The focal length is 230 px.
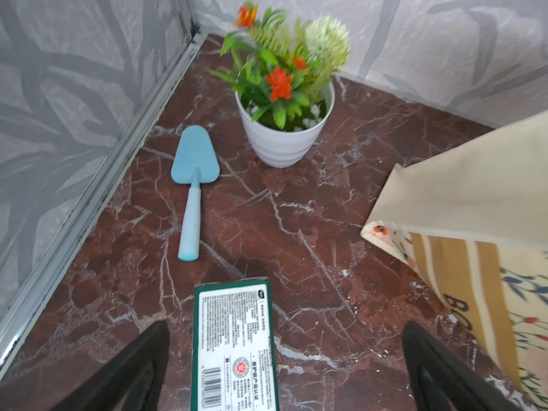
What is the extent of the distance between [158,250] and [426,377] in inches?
13.37

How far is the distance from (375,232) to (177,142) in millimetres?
354

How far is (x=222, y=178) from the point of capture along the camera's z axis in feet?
1.249

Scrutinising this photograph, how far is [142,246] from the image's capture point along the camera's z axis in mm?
340

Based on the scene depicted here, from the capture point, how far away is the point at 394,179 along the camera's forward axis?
14.88 inches

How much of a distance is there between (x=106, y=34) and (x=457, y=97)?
0.648m

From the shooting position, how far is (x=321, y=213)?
370 mm

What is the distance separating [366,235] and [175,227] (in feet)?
0.957

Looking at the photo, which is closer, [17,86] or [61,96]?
[17,86]

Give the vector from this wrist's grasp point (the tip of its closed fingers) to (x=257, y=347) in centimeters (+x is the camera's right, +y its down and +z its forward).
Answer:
(-2.4, 9.6, 16.0)

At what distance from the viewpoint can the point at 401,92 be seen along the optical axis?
0.465 m

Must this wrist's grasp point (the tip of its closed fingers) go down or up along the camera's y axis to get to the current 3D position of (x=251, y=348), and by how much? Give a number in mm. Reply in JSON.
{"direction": "down", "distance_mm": 96}

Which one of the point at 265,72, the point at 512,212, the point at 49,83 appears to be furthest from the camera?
the point at 49,83

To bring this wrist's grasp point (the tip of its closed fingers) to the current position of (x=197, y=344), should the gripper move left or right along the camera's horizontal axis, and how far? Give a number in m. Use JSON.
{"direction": "left", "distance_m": 0.088}

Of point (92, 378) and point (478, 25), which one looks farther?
point (478, 25)

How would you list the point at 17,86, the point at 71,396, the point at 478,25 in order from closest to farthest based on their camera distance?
the point at 71,396 < the point at 17,86 < the point at 478,25

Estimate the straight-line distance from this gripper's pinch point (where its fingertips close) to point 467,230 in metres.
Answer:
0.216

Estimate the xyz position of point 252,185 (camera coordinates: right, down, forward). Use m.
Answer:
(-0.033, -0.030, 0.379)

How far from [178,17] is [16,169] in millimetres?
388

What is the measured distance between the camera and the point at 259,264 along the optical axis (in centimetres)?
34.0

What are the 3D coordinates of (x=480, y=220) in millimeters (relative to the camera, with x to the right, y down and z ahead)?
(198, 14, 208)

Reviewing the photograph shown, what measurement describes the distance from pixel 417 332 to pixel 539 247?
0.167m

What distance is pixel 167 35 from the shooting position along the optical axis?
484mm

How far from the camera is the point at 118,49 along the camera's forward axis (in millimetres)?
394

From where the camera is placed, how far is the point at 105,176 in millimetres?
415

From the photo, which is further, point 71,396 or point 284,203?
point 284,203

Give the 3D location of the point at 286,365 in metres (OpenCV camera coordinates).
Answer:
(0.018, 0.195, 0.299)
